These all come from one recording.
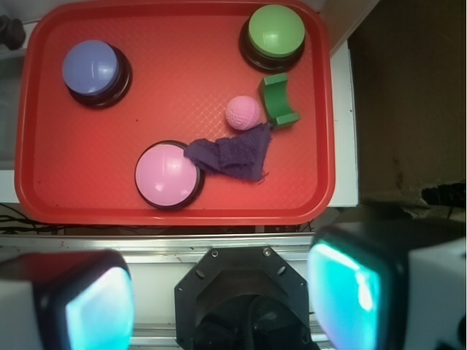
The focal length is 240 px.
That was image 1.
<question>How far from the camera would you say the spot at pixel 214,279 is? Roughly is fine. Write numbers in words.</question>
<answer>Two hundred sixty millimetres.</answer>
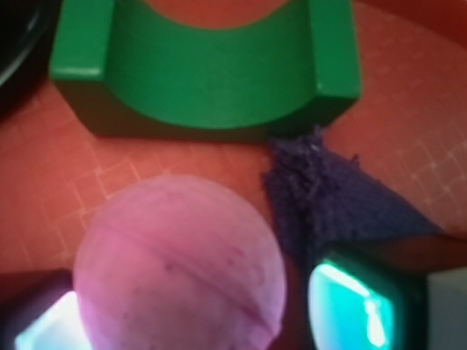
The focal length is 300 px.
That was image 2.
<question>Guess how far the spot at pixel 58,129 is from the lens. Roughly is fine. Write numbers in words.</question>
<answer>Seventy-nine millimetres.</answer>
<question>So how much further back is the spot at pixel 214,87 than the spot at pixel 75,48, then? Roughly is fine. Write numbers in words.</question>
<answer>Twenty-two millimetres.</answer>
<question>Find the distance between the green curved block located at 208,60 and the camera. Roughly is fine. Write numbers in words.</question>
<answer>Seventy-six millimetres.</answer>
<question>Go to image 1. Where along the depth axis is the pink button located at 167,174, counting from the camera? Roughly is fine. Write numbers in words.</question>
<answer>Two hundred eighty-two millimetres.</answer>
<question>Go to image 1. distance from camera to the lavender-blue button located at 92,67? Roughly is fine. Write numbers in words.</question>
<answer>Two hundred eighty-seven millimetres.</answer>
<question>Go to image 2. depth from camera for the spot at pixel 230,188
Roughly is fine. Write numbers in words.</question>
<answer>Eighty-three millimetres.</answer>
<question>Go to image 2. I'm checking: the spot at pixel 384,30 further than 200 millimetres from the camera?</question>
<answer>No.</answer>
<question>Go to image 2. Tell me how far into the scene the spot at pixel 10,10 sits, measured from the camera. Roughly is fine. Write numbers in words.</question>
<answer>Sixty-eight millimetres.</answer>
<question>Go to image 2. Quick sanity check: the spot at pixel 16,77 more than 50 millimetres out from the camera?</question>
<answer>Yes.</answer>
